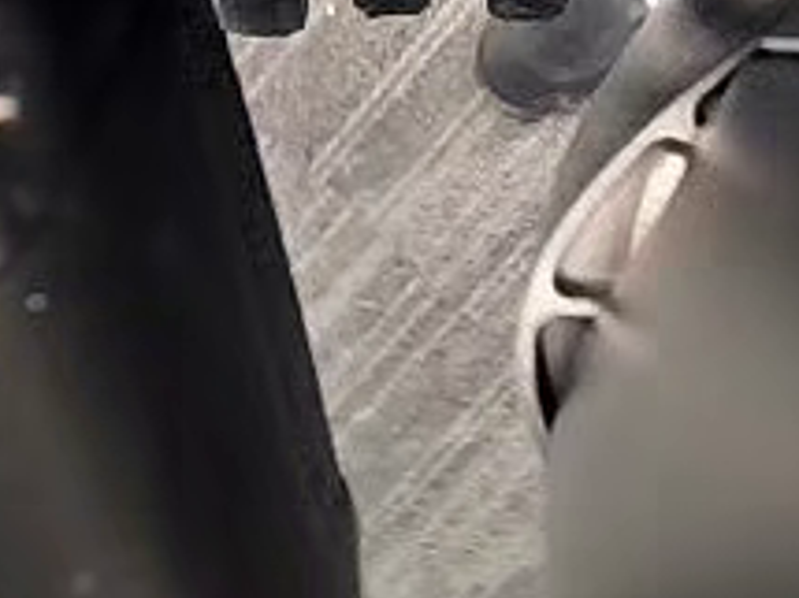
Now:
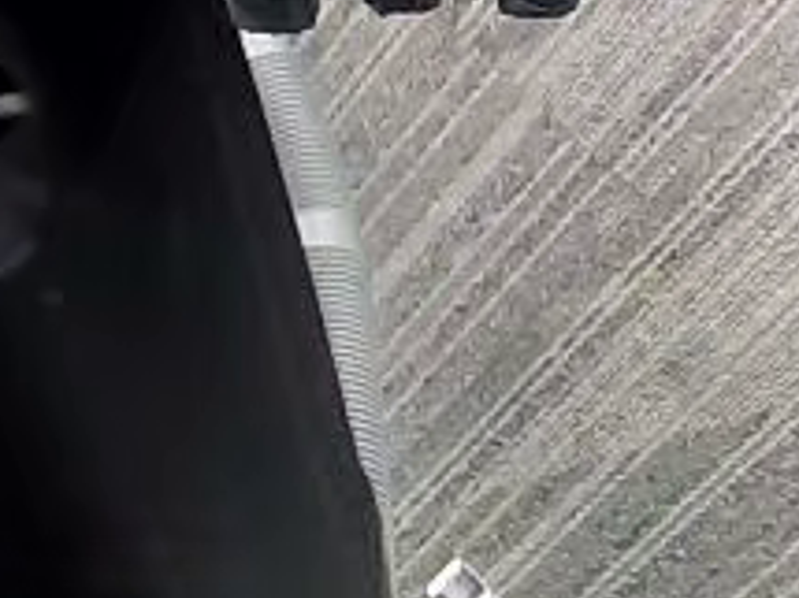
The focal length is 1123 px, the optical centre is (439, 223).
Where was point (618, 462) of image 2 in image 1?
[466, 596]
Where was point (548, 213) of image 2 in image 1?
[395, 351]
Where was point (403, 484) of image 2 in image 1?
out of view
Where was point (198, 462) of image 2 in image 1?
on the gripper
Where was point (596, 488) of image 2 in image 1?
out of view
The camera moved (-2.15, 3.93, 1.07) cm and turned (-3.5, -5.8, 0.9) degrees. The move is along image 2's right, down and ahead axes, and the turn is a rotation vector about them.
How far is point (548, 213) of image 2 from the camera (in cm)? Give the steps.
In image 1: (395, 351)
Lens distortion: small
Corrected for the turn = (395, 351) rotated by (3.5, 5.8, -0.9) degrees = (510, 282)
Shift in y = 282 - 213 = 69 px
Pixels from centre = 282 - 223 = 59 px
Depth = (focal length · move down - pixels from centre · move ahead) / shift = (1123 · 3.93 - 59 · 1.07) / 69 = (4413.39 - 63.13) / 69 = 4350.26 / 69 = 63.0 cm
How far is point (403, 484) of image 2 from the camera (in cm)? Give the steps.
In image 1: out of view, so can't triangulate
Depth ≈ 69.6 cm
